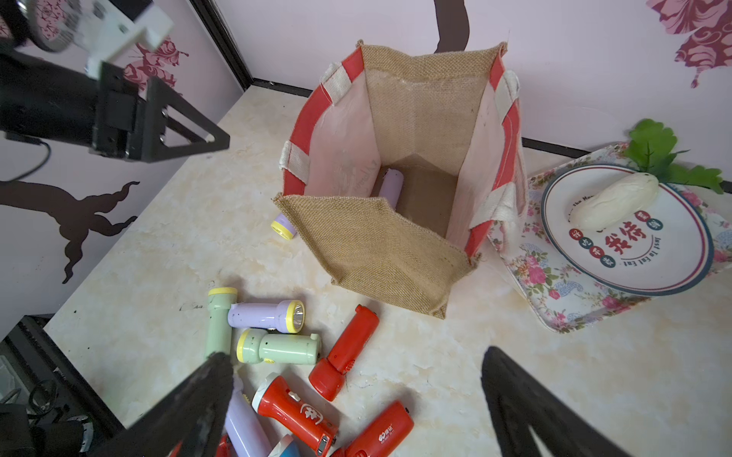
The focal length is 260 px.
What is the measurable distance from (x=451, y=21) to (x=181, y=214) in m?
0.65

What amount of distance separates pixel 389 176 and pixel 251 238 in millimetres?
299

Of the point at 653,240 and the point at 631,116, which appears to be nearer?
the point at 653,240

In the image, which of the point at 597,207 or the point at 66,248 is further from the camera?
the point at 66,248

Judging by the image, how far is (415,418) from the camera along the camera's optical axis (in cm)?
34.4

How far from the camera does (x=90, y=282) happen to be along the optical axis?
53.9cm

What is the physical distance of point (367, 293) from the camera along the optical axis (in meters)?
0.41

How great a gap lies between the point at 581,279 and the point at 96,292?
2.873 feet

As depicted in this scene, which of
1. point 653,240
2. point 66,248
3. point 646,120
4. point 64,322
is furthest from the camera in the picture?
point 66,248

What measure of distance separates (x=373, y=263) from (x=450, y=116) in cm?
22.1

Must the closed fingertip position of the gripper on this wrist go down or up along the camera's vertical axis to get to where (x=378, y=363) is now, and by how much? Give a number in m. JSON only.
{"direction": "down", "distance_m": 0.147}

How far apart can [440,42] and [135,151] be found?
49.8 cm

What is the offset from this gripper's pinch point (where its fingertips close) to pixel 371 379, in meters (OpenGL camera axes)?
(0.022, -0.165, -0.277)

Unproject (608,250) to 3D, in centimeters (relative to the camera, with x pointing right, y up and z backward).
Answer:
(37.5, -4.2, -38.1)

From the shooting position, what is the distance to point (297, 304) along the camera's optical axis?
0.41 meters

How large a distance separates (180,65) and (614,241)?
93.7 cm

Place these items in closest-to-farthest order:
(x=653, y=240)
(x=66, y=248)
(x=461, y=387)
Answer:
(x=461, y=387) < (x=653, y=240) < (x=66, y=248)

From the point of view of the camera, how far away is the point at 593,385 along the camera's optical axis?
32.6cm

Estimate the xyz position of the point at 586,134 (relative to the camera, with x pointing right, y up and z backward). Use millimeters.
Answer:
(431, 148, -479)

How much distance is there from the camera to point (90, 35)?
0.713 feet

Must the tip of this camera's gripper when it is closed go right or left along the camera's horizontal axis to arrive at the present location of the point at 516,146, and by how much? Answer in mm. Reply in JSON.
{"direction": "right", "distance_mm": 141}

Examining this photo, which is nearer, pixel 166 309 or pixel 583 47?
pixel 583 47

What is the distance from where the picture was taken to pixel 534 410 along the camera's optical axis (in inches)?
2.70

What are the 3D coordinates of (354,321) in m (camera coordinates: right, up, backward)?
(-0.003, -0.141, -0.382)

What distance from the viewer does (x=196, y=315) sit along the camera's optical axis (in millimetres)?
465

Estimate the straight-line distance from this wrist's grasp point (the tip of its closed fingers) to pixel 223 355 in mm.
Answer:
49

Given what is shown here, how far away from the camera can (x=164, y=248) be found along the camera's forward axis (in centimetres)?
54.3
